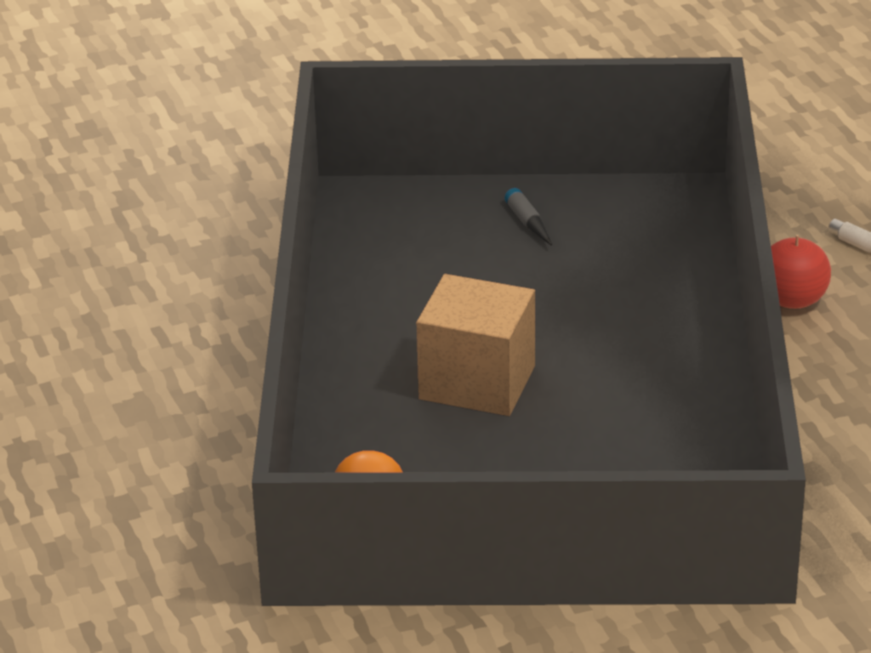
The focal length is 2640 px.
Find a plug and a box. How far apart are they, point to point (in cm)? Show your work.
Plug: pixel (851, 234), depth: about 233.9 cm
Box: pixel (476, 344), depth: about 212.3 cm
Difference across the image: about 35.0 cm
Depth difference = 233.9 - 212.3 = 21.6 cm
Distance = sqrt(difference across the image^2 + depth difference^2) = sqrt(35.0^2 + 21.6^2) = 41.1 cm
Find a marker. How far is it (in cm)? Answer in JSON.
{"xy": [526, 213], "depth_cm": 236.8}
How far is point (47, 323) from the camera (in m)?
2.280
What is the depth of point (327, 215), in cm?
240.1
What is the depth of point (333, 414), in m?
2.163
